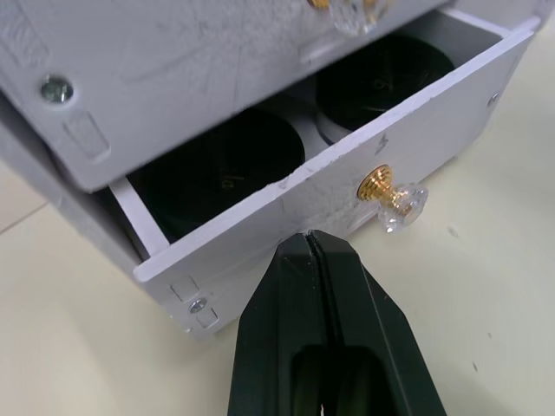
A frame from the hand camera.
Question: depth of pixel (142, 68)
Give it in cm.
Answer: 6.7

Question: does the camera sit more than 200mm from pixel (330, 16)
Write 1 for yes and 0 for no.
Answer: 0

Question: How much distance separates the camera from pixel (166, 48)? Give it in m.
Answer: 0.067

